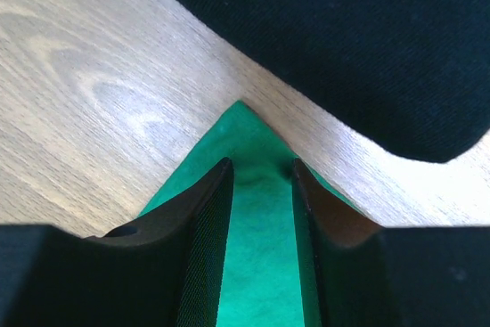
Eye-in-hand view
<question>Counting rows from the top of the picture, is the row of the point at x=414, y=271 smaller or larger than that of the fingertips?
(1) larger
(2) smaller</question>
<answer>(1) larger</answer>
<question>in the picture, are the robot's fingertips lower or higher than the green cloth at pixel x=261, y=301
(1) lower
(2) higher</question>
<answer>(2) higher</answer>
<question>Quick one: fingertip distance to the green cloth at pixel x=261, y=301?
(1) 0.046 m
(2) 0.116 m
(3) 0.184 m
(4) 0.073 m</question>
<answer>(4) 0.073 m</answer>
